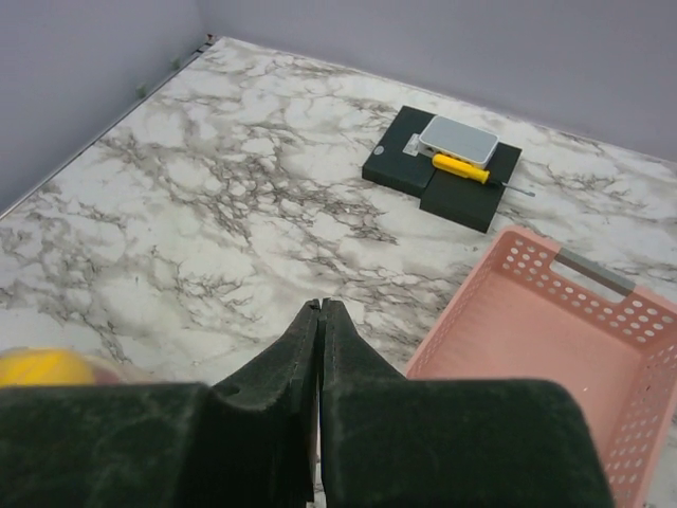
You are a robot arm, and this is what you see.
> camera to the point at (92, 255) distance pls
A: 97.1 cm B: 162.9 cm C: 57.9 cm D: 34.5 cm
C: 57.9 cm
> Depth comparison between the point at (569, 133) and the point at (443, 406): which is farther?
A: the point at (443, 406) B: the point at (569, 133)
B: the point at (569, 133)
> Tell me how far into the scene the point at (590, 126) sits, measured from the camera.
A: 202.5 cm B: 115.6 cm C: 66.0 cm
C: 66.0 cm
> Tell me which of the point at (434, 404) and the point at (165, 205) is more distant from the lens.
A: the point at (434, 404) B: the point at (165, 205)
B: the point at (165, 205)
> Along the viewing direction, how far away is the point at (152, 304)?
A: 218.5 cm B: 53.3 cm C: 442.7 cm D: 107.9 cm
B: 53.3 cm
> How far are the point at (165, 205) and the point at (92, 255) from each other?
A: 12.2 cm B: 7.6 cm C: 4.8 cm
A: 12.2 cm
